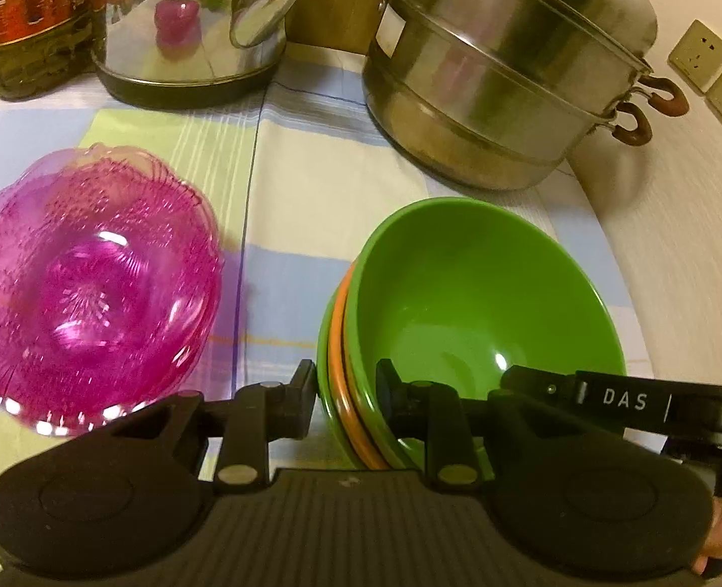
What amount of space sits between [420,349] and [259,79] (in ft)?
1.059

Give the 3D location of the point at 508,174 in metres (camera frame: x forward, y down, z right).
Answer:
(0.341, -0.118, 0.149)

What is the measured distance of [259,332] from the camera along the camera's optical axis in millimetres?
245

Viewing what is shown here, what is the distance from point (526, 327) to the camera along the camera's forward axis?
201mm

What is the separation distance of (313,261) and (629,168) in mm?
467

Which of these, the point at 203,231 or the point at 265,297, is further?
the point at 265,297

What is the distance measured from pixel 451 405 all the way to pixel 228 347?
0.179 m

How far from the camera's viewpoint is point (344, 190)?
1.073ft

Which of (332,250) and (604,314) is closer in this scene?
(604,314)

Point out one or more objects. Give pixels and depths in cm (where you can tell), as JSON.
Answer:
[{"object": "checked tablecloth", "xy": [307, 169], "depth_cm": 32.5}, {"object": "oil bottle", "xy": [25, 23]}, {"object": "steel kettle", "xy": [191, 27], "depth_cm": 24.5}, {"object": "steel steamer pot", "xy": [503, 68], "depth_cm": 24.8}]

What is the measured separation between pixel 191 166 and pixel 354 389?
0.267 m

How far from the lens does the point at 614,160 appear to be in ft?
1.438

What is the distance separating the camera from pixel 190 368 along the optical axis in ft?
0.617

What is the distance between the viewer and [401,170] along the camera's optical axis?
364 millimetres

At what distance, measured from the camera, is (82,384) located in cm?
16.8

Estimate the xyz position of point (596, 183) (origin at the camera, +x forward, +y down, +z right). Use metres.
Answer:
(0.477, -0.164, 0.365)

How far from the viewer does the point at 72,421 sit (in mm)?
148

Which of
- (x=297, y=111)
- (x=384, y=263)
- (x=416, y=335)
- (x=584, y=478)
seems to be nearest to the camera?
(x=584, y=478)
